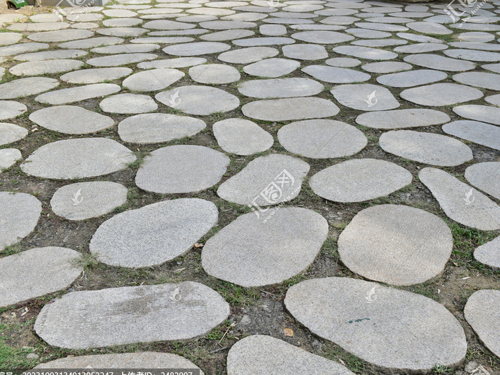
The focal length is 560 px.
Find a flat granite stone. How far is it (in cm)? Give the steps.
Location: (132, 315)
Edges: (34, 325), (228, 306)
Apparent size = √((228 − 34)² + (325 − 306)²) = 195 px
True size ≈ 52.8 cm
Distance from the camera = focal length × true size / apparent size = 560 × 52.8 / 195 = 151.6 cm
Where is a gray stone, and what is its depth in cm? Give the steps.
Location: (378, 322)
Edges: (287, 294), (466, 348)
Apparent size = √((466 − 287)² + (348 − 294)²) = 187 px
True size ≈ 50.2 cm
Distance from the camera = focal length × true size / apparent size = 560 × 50.2 / 187 = 150.3 cm
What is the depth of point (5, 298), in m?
1.549
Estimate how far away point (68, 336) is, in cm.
145.0
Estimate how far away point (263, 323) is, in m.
1.522
